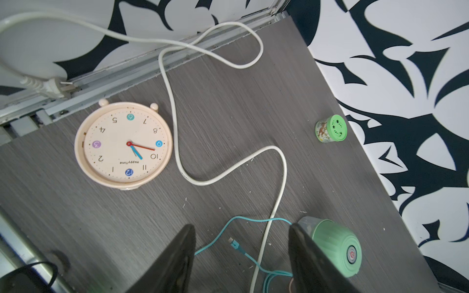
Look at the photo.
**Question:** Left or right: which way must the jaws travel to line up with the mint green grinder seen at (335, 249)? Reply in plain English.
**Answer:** To center on the mint green grinder seen at (335, 249), the arm must translate right.

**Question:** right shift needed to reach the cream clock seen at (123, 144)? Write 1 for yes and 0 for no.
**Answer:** 0

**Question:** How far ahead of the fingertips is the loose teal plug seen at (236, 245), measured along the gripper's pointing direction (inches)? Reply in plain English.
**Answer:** The approach depth from the fingertips to the loose teal plug seen at (236, 245) is about 5.2 inches.

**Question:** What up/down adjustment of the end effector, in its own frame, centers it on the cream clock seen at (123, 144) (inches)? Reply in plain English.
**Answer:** The up/down offset of the cream clock seen at (123, 144) from the tool axis, in the gripper's own frame, is 1.0 inches down.

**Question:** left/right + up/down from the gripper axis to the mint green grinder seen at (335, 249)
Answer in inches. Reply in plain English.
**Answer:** Aligning the claw with the mint green grinder seen at (335, 249) in gripper coordinates takes 6.8 inches right and 8.2 inches down.

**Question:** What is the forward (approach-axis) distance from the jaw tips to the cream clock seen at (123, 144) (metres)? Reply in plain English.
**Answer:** Ignoring sideways offset, the cream clock seen at (123, 144) is ahead of the fingertips along the tool axis by 0.151 metres.

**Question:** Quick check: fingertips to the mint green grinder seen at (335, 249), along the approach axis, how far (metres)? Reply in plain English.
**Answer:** The fingertips would come level with the mint green grinder seen at (335, 249) after a forward move of 0.119 metres.

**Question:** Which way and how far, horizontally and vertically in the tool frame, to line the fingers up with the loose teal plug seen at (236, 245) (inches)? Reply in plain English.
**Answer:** The sideways and vertical offset from the gripper's axis to the loose teal plug seen at (236, 245) is 0.2 inches left and 8.6 inches down.

